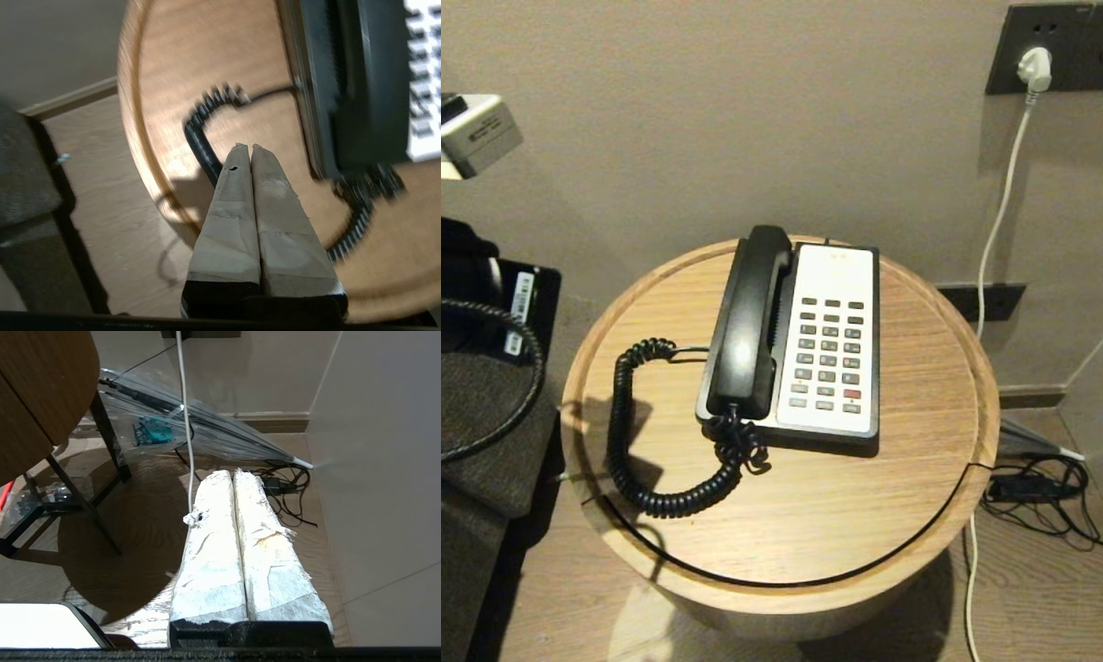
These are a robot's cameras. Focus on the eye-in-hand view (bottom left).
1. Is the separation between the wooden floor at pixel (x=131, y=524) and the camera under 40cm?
no
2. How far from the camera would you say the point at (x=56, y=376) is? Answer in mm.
It's about 313mm away.
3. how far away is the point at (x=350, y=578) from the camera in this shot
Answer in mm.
About 644mm.
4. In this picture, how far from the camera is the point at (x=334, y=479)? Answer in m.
About 0.712m from the camera.
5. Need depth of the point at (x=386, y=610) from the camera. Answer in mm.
Maybe 513mm.
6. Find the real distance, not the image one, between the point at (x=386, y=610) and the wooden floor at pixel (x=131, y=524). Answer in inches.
It comes to 23.2in.
